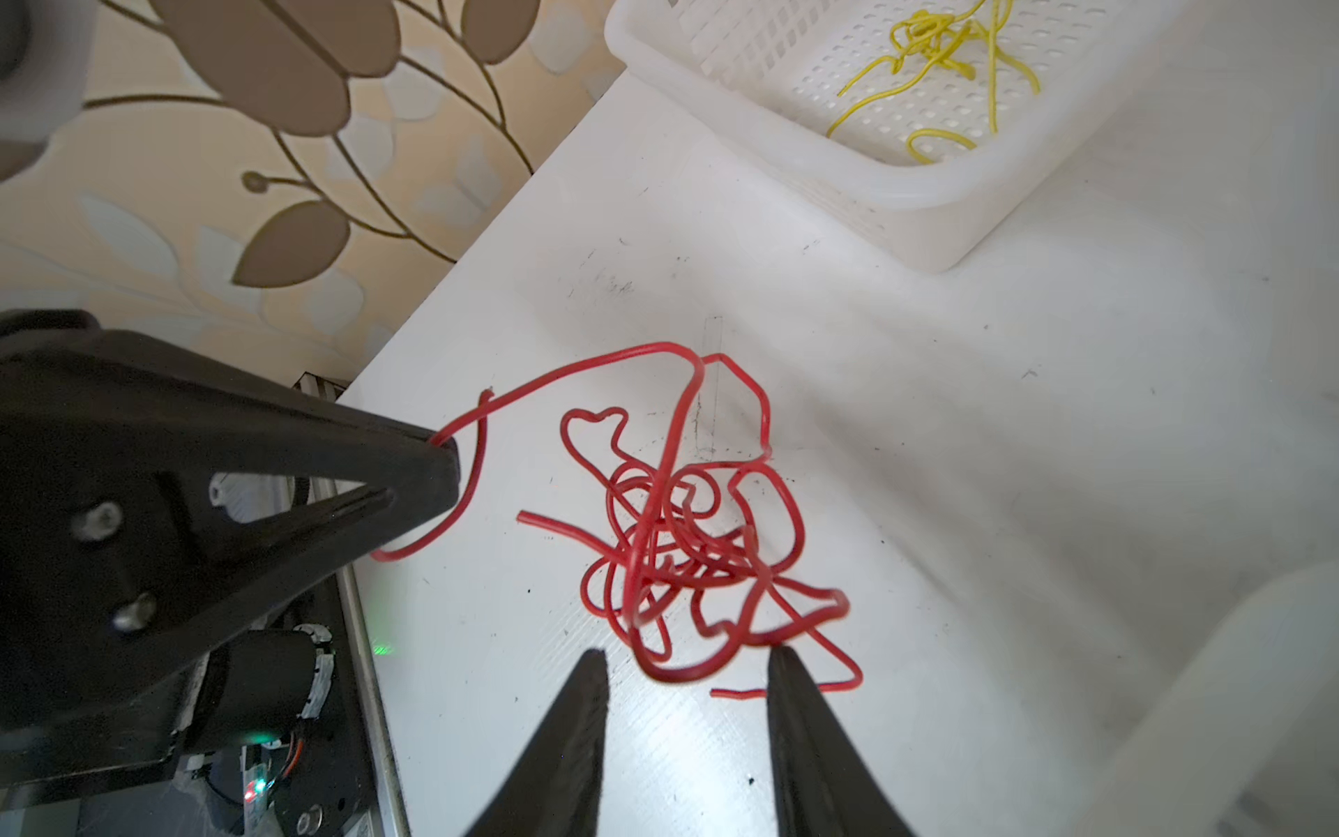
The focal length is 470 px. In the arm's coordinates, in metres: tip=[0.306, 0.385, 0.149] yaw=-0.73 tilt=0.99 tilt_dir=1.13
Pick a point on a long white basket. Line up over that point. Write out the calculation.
Long white basket: at (755, 62)
Going straight down, the gripper lands at: (809, 663)
Gap right in the image ≈ 0.015 m (measured in the arm's xy plane; from this camera angle, the point appears left of the landing spot)
Gap up in the image ≈ 0.353 m
Image right, in the arm's axes = (cos(yaw), sin(yaw)) = (cos(-0.73), sin(-0.73)) = (0.745, -0.667)
Image up, in the arm's axes = (-sin(yaw), cos(yaw)) = (0.667, 0.745)
Move = gap right · image right + gap up · image up = 0.015 · (0.745, -0.667) + 0.353 · (0.667, 0.745) = (0.247, 0.253) m
New position = tip + move = (0.306, 0.385) + (0.247, 0.253) = (0.553, 0.638) m
Length of the move = √(0.247² + 0.253²) = 0.354 m
Lined up before the move (within 0.02 m)? 0.354 ≥ 0.02, so no
